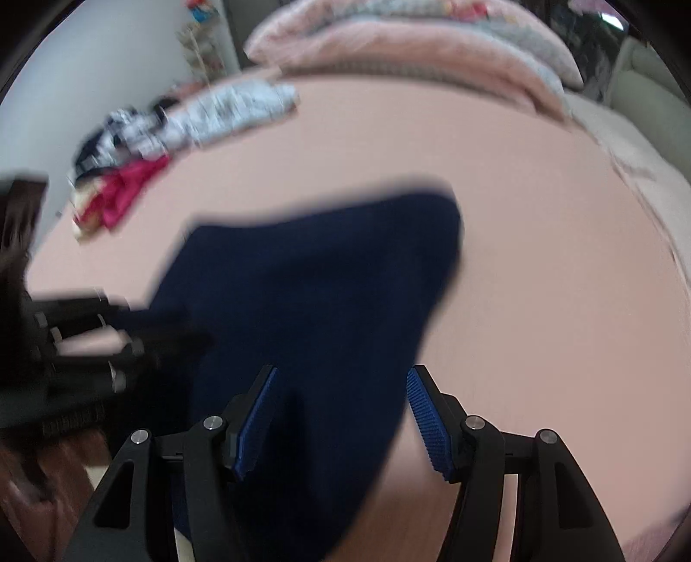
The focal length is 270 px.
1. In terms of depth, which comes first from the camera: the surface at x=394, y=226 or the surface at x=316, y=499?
The surface at x=316, y=499.
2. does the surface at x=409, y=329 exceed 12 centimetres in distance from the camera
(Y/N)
Y.
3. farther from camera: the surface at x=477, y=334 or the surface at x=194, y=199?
The surface at x=194, y=199.
